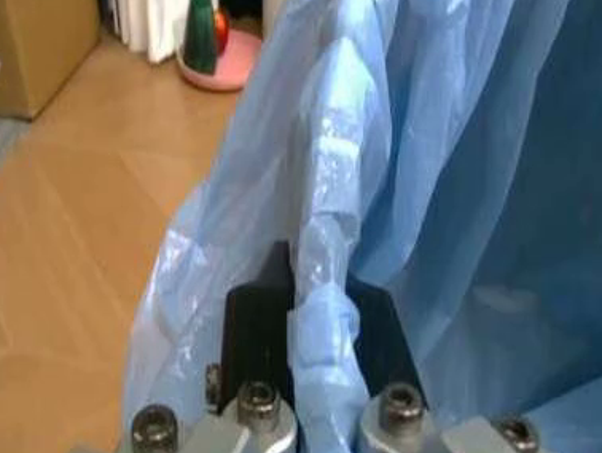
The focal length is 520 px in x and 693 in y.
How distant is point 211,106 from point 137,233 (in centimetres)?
33.6

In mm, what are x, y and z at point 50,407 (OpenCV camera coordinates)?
(-293, 158, 566)

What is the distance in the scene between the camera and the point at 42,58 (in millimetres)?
952

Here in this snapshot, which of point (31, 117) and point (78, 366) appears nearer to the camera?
point (78, 366)

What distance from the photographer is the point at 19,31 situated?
0.880m

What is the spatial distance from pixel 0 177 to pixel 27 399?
38.5 centimetres

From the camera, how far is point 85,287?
692 millimetres

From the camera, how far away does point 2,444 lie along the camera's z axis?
0.529 meters

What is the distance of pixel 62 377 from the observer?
23.45 inches

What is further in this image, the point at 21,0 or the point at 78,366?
the point at 21,0

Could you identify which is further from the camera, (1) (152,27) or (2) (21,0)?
(1) (152,27)

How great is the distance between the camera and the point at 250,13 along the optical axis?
4.476ft

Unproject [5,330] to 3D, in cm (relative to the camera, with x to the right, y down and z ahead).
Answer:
(-38.5, 10.1, 63.0)

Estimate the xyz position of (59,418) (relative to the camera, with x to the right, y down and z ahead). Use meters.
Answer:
(-0.279, 0.165, 0.559)

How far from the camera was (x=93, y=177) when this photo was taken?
2.806 feet

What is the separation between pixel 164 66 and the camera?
114.2cm

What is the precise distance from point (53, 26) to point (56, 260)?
438mm

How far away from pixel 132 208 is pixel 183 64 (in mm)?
360

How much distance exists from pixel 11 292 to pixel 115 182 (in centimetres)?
23.5

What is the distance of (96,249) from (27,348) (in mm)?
163

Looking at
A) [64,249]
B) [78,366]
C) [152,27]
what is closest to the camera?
[78,366]

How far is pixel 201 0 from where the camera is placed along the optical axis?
1.045 m

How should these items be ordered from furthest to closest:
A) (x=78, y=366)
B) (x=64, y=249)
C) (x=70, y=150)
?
(x=70, y=150) → (x=64, y=249) → (x=78, y=366)
